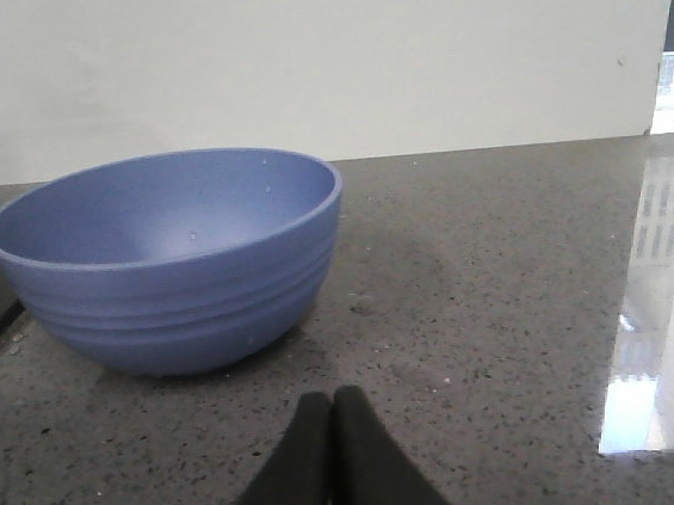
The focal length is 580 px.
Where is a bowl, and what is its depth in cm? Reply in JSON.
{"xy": [169, 263], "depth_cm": 19.2}
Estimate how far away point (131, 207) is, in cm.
31.6
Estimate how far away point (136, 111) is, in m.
0.543
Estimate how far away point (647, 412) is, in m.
0.219
